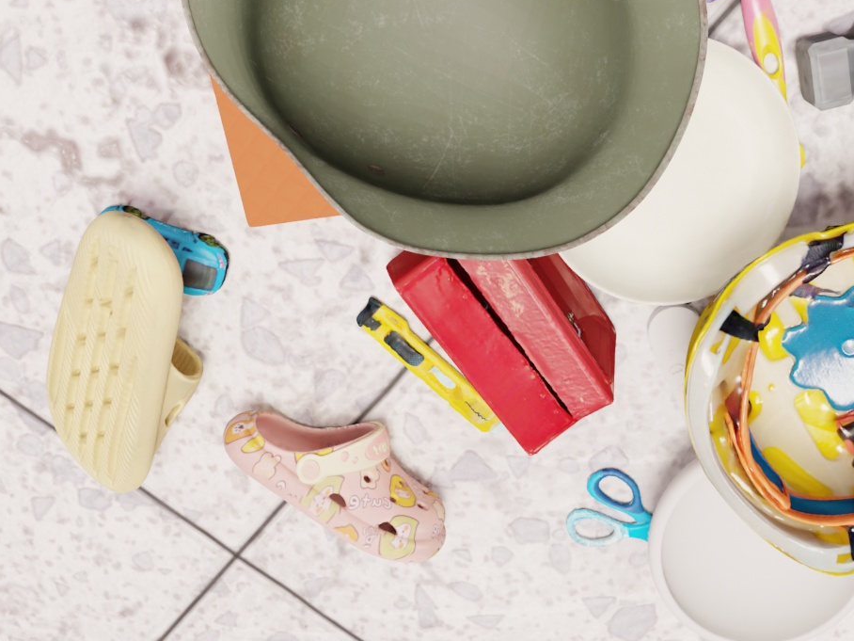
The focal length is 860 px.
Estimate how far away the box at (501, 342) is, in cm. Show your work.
Edge pixels: (401, 252), (552, 440)
Real size across the view: about 17.0 cm
Size in pixels = sqrt((552 - 401)^2 + (440 - 252)^2) = 241 px
Distance = focal length * real size / size in pixels = 860 * 17.0 / 241 = 60.7 cm
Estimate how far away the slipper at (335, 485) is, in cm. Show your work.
Edge pixels: (240, 413), (441, 547)
Real size across the view: about 19.1 cm
Size in pixels = sqrt((441 - 240)^2 + (547 - 413)^2) = 242 px
Distance = focal length * real size / size in pixels = 860 * 19.1 / 242 = 67.9 cm
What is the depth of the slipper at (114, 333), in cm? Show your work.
Edge pixels: (162, 236), (93, 479)
Real size across the view: about 19.3 cm
Size in pixels = sqrt((162 - 93)^2 + (479 - 236)^2) = 253 px
Distance = focal length * real size / size in pixels = 860 * 19.3 / 253 = 65.6 cm
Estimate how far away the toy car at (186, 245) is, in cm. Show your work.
Edge pixels: (118, 205), (211, 294)
Real size across the view: about 9.7 cm
Size in pixels = sqrt((211 - 118)^2 + (294 - 205)^2) = 129 px
Distance = focal length * real size / size in pixels = 860 * 9.7 / 129 = 64.7 cm
